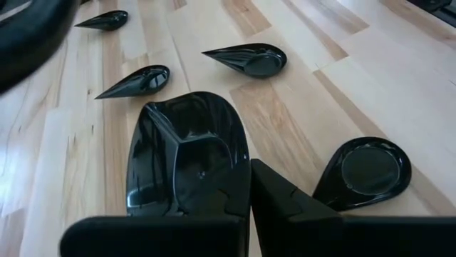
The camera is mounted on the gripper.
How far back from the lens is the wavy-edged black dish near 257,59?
27.0cm
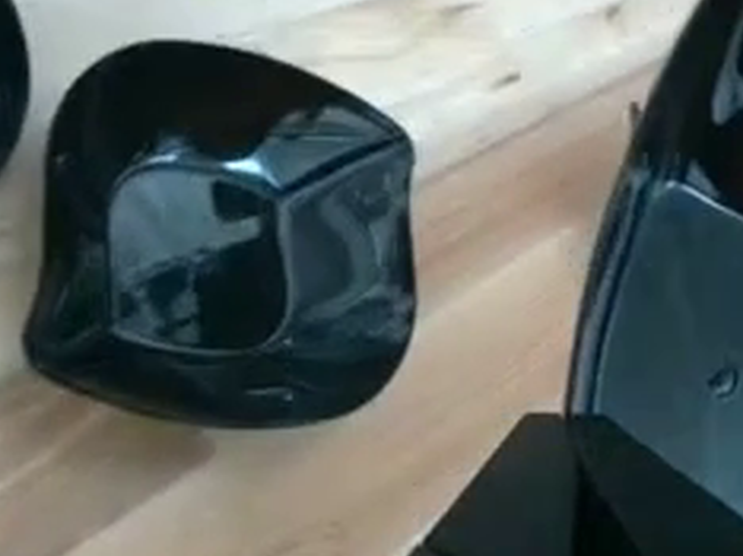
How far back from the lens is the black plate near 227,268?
22.5cm
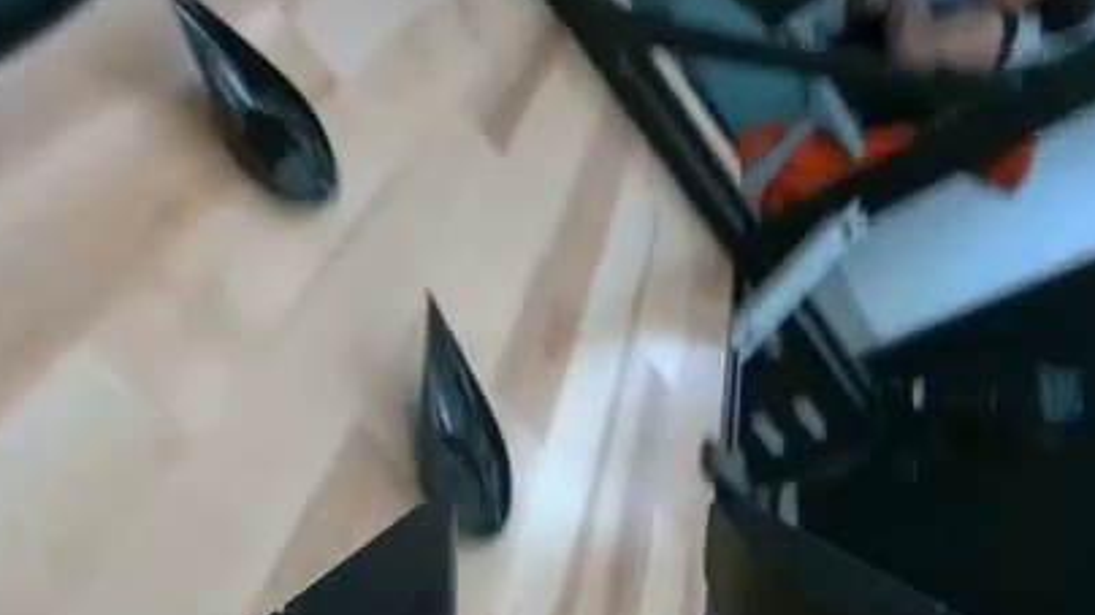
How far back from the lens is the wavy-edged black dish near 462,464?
35.2cm
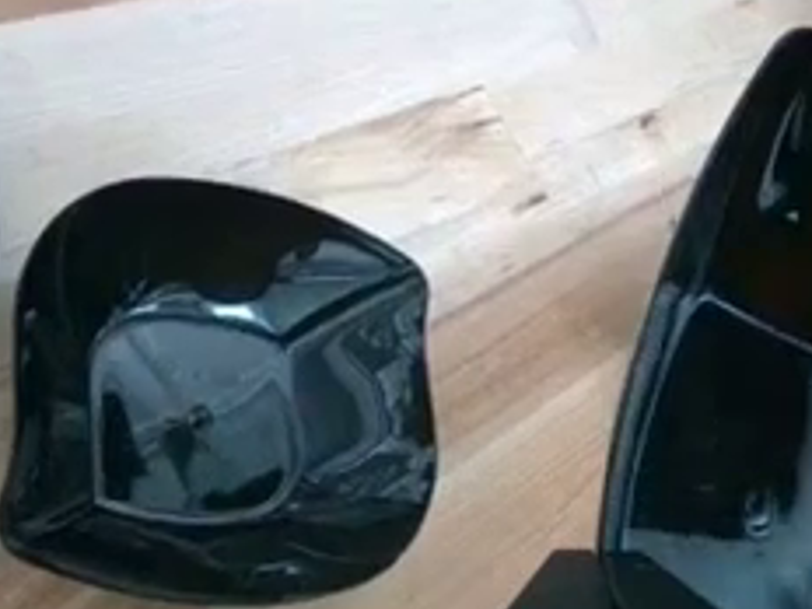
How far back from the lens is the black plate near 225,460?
22.2cm
